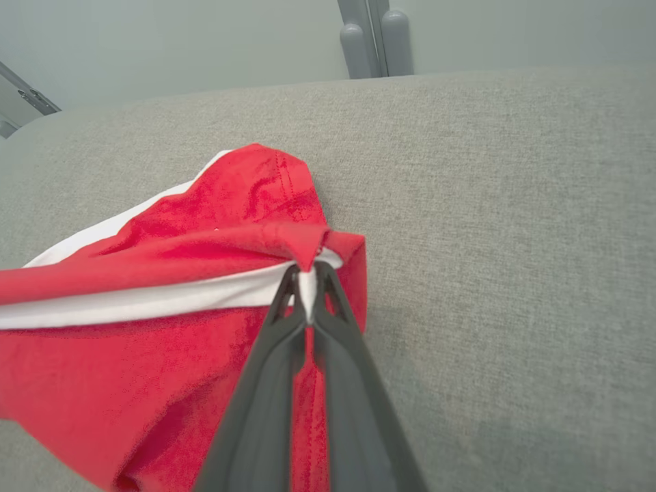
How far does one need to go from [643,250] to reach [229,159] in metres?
0.225

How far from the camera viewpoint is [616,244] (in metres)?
0.166

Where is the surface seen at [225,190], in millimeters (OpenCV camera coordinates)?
(-67, -36, 212)

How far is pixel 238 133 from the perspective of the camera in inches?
10.79

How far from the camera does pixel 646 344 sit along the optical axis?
145 mm

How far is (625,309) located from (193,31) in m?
0.730

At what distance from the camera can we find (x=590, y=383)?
143 millimetres

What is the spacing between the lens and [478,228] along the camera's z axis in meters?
0.184

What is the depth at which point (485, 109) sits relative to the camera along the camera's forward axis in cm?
22.8

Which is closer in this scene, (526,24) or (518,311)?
(518,311)

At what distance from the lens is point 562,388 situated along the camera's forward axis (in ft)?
0.473

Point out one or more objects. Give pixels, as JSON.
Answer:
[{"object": "garment", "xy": [97, 348]}]

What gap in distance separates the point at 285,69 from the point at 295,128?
452 millimetres

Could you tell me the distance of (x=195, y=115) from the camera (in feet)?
1.019

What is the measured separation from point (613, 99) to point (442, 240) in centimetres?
14.2

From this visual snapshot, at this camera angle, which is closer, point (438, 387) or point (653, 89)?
point (438, 387)

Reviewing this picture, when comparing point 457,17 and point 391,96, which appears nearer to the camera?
point 391,96

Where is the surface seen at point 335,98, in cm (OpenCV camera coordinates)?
(0.5, -11.9, 27.2)
